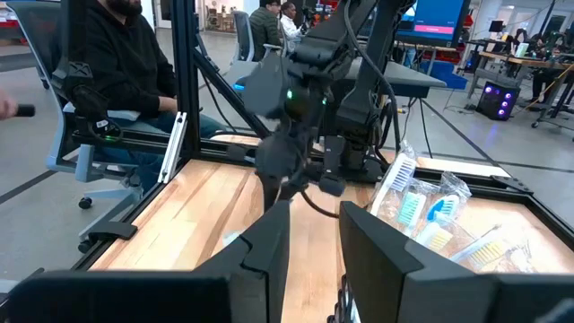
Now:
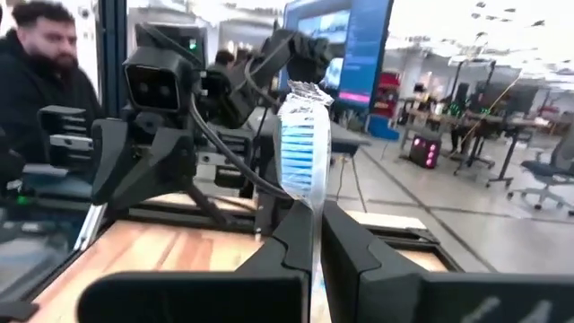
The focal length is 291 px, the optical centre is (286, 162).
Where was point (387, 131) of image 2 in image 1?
[452, 79]
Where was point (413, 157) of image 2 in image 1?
[481, 107]
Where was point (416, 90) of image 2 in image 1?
[492, 29]
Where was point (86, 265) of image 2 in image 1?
[170, 196]
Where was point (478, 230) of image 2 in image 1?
[557, 189]
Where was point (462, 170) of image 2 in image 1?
[543, 121]
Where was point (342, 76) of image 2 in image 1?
[418, 7]
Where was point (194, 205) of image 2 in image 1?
[261, 146]
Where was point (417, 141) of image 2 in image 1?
[489, 89]
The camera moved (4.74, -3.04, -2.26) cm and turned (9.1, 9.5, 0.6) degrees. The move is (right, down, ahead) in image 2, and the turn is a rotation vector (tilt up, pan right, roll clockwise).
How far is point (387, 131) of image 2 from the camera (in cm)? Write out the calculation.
In image 1: (452, 79)
Lens distortion: small
Corrected for the turn = (452, 79) rotated by (-9.1, -9.5, -0.6) degrees = (389, 130)
Parallax in x = 389 - 387 = 2 px, too small to triangulate
Depth ≈ 576.2 cm
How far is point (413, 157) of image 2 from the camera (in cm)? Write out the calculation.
In image 1: (481, 107)
Lens distortion: small
Corrected for the turn = (481, 107) rotated by (-9.1, -9.5, -0.6) degrees = (415, 155)
Parallax in x = 415 - 413 = 2 px, too small to triangulate
Depth ≈ 490.4 cm
